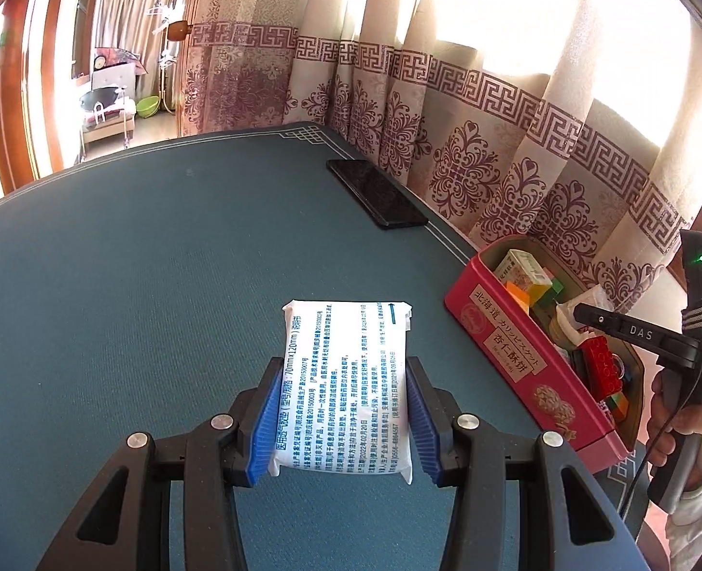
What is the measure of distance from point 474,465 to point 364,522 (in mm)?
125

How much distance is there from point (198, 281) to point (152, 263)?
54mm

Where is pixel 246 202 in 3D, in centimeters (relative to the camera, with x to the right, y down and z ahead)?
(-11.9, -9.6, 31.6)

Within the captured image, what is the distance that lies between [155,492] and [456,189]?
1.390 ft

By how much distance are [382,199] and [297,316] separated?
0.951 feet

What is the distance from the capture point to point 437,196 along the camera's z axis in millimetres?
405

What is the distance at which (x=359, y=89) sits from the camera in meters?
0.411

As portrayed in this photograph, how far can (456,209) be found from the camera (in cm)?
39.5

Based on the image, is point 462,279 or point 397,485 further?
point 462,279

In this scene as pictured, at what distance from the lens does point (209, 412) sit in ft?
0.524

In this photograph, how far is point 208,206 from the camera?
0.297m

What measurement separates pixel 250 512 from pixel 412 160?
49.3cm

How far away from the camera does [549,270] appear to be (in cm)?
32.9

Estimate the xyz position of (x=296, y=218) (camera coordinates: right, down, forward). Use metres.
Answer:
(-0.060, -0.074, 0.317)

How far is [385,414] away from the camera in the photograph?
0.099 metres

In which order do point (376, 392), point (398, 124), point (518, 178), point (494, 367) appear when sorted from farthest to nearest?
point (398, 124), point (518, 178), point (494, 367), point (376, 392)

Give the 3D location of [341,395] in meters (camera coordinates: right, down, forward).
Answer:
(-0.003, 0.040, 0.102)

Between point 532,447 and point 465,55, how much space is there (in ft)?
1.438

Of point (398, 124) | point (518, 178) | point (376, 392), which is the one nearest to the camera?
point (376, 392)

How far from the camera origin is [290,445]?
0.294 feet

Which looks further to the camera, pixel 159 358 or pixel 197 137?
pixel 197 137

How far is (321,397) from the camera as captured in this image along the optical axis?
102 mm
